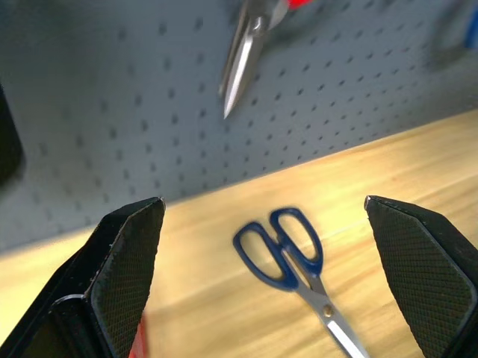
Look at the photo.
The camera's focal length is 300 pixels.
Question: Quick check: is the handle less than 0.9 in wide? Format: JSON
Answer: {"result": false}

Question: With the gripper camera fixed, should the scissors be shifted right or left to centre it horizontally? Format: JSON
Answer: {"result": "left"}

